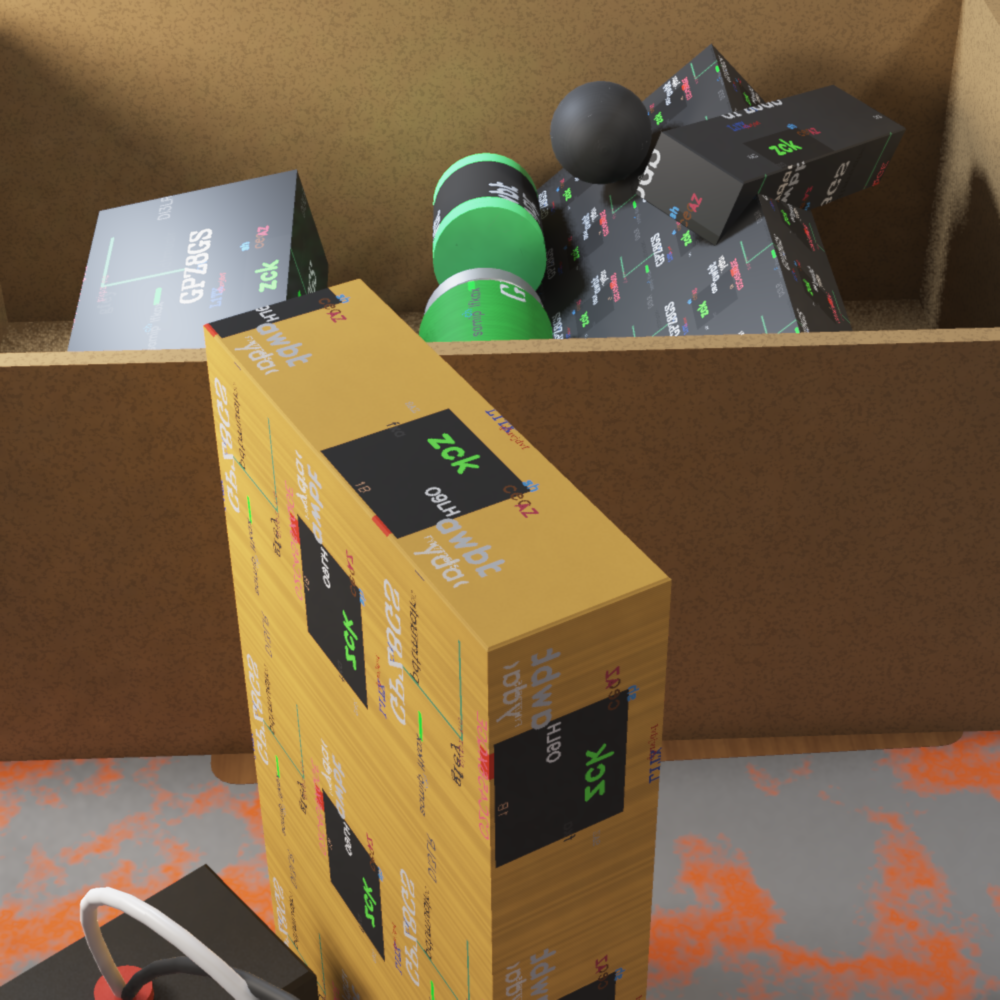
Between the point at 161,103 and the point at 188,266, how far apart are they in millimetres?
257

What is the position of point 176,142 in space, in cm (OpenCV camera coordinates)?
(-19.3, -21.3, 112.7)

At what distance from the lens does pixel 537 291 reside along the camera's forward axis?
1.04m

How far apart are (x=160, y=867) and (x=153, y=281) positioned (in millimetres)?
271

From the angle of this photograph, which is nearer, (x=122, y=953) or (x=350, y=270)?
(x=122, y=953)

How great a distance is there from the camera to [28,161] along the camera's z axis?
44.51 inches

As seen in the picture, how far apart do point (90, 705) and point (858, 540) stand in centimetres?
35.6

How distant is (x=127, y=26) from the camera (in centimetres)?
108.2

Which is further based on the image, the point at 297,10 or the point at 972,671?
the point at 297,10

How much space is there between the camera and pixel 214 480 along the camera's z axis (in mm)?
795

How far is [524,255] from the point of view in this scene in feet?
3.30

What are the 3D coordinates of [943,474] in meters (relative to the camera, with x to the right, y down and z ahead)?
(0.189, -0.011, 0.807)

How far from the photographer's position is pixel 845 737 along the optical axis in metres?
0.90

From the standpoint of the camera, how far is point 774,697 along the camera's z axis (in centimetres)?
88.3

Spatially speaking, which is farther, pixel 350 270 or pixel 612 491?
pixel 350 270

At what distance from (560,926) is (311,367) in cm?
18.6

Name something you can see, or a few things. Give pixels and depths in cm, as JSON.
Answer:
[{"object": "bottle", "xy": [488, 220], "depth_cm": 99.5}]

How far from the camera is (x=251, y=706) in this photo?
704mm
